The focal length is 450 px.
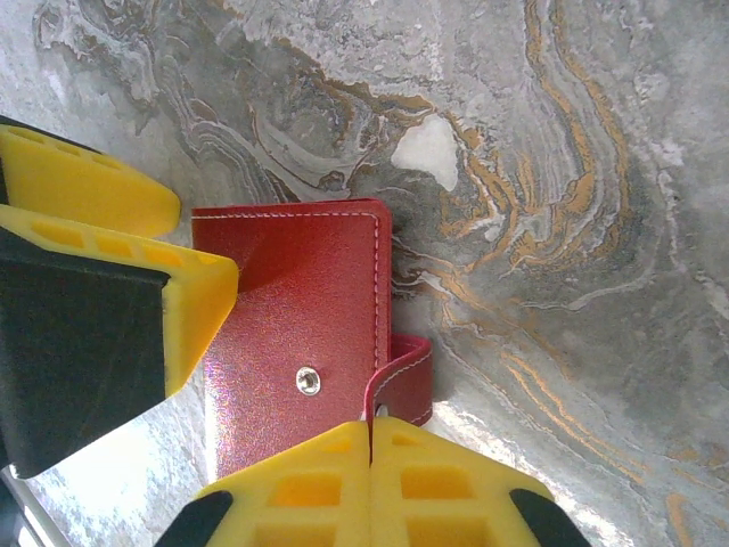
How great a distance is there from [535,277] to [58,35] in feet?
0.798

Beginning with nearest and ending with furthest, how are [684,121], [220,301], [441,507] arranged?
[441,507], [684,121], [220,301]

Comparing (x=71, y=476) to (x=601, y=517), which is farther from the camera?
(x=71, y=476)

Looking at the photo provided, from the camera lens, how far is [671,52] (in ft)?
0.313

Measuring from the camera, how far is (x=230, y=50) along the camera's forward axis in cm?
15.8

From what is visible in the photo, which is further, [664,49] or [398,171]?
[398,171]

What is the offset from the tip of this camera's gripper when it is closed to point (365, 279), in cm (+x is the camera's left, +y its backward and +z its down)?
(0.1, -2.6, -3.4)

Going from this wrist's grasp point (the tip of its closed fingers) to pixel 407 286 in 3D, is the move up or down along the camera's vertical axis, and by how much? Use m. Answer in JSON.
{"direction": "up", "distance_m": 0.032}

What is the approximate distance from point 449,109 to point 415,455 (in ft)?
0.294

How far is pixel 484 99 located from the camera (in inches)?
4.57

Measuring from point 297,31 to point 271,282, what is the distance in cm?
8.2

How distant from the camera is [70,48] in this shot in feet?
0.681

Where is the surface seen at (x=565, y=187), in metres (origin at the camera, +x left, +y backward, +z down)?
(-0.049, -0.109, -0.021)

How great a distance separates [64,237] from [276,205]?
5.4cm

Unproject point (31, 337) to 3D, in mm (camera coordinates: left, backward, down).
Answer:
(68, -89, 13)

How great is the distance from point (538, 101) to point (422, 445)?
3.38 inches

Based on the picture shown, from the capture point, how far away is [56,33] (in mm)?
212

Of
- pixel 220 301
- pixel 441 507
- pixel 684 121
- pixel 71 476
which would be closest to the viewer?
pixel 441 507

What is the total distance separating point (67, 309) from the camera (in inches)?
3.60

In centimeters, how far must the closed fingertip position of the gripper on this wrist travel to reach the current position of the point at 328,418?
3.8

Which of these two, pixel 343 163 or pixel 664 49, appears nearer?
pixel 664 49

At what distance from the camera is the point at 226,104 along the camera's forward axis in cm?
16.2

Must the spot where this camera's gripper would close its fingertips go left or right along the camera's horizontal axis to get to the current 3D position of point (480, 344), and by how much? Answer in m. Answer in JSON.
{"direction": "right", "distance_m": 0.031}

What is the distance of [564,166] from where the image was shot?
10.8 cm

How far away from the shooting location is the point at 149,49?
0.590ft

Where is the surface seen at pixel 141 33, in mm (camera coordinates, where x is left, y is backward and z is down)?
(92, -181, -99)

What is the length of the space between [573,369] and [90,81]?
0.231 meters
